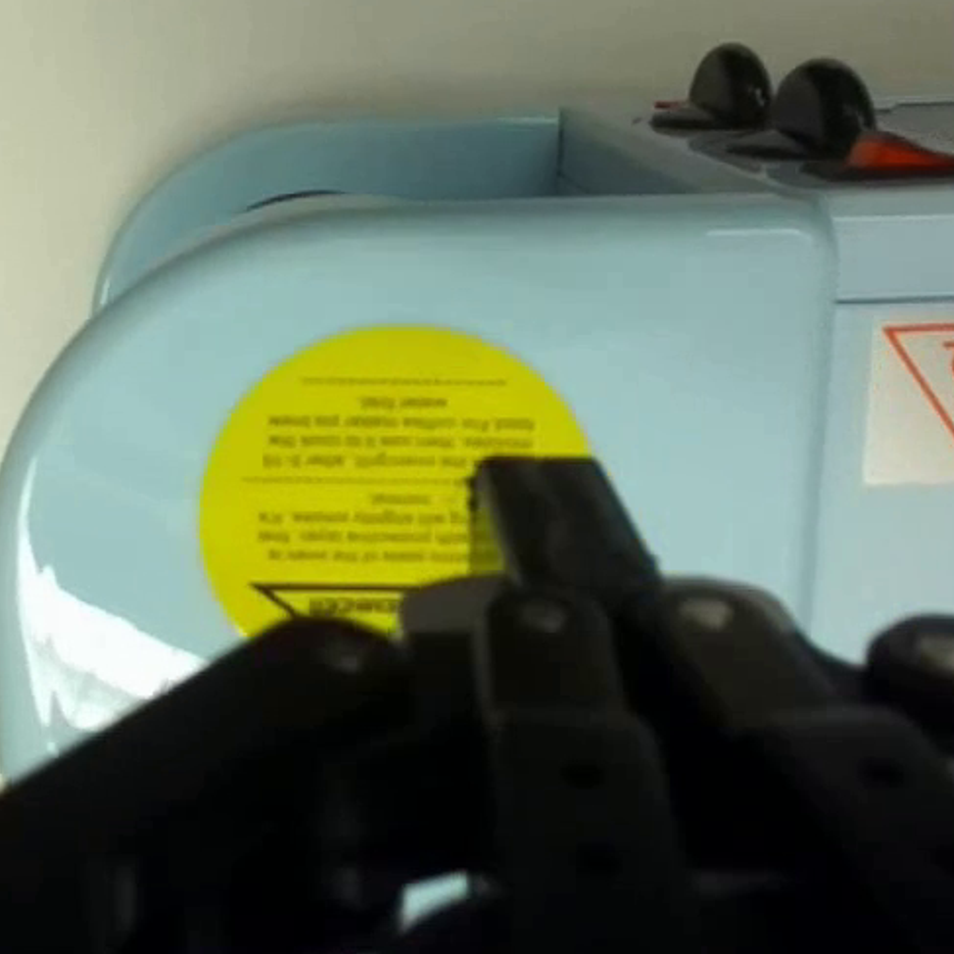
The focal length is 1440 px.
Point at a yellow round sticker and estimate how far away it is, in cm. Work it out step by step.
Pixel: (363, 431)
Edges: (217, 594), (511, 356)
Span in the image = √((511 − 217)² + (594 − 356)²) = 378 px
Real span ≈ 6.2 cm
Depth = focal length × real span ÷ span in the image = 1440 × 6.2 ÷ 378 = 23.6 cm
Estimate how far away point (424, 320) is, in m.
0.23
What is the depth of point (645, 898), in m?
0.09
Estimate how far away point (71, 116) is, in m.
0.42
